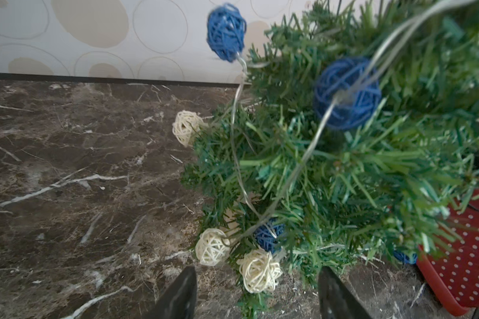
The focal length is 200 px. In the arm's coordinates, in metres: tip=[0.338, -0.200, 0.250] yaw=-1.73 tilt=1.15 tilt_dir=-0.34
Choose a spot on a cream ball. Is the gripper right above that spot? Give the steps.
Cream ball: pixel (260, 273)
Going straight down, the gripper lands at: (193, 306)
Gap right in the picture ≈ 0.023 m
Gap up in the picture ≈ 0.011 m
Picture right, in the arm's axes = (cos(yaw), sin(yaw)) = (cos(-1.73), sin(-1.73)) = (-0.159, -0.987)
Picture up, in the arm's axes = (-sin(yaw), cos(yaw)) = (0.987, -0.159)
Move = gap right × picture right + gap up × picture up = 0.023 × (-0.159, -0.987) + 0.011 × (0.987, -0.159) = (0.007, -0.024) m
Goal = tip + move = (0.338, -0.200) + (0.007, -0.024) = (0.345, -0.224) m
Length of the move = √(0.007² + (-0.024)²) = 0.025 m
Lined up (within 0.02 m)? 0.025 ≥ 0.02, so no
